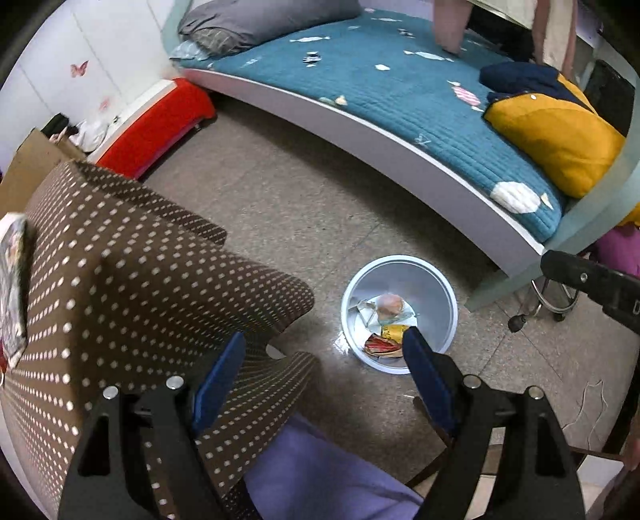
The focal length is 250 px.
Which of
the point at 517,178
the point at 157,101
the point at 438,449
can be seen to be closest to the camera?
the point at 517,178

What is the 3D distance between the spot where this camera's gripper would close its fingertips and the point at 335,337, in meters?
0.612

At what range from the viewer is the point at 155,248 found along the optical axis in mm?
135

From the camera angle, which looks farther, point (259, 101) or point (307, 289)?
point (259, 101)

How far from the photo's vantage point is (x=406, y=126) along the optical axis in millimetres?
421

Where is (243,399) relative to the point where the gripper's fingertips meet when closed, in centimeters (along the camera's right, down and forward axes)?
(-7.8, 9.6, 8.0)

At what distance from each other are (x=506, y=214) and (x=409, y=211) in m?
0.479

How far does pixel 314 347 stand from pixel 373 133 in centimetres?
59.9

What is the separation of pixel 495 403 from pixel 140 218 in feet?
0.728

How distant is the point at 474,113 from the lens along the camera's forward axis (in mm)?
413

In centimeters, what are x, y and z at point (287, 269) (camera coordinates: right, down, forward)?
(-11.6, 0.6, 80.8)

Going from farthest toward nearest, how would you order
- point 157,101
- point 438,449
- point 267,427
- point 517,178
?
point 157,101, point 438,449, point 517,178, point 267,427

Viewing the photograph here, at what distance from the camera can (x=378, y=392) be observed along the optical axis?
644mm

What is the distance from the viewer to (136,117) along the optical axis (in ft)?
2.673

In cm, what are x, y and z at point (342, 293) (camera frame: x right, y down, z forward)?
(6.3, 7.9, 75.8)

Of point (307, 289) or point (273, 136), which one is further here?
point (273, 136)

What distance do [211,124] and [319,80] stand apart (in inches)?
38.89

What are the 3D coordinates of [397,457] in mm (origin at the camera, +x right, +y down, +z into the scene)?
(228, 578, 562)

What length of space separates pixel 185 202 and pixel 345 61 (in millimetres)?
885

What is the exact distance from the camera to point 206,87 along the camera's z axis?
92.6 centimetres

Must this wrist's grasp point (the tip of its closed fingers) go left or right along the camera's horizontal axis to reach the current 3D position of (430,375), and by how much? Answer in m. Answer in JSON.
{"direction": "right", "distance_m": 0.041}

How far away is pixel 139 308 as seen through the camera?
119 mm

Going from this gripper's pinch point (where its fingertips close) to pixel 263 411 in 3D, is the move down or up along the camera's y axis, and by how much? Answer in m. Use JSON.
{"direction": "down", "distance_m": 0.107}

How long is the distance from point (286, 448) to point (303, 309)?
0.210 meters

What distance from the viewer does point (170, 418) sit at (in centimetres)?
5.3

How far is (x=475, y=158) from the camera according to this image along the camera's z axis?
1.197 feet

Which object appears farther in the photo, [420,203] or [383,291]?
[420,203]
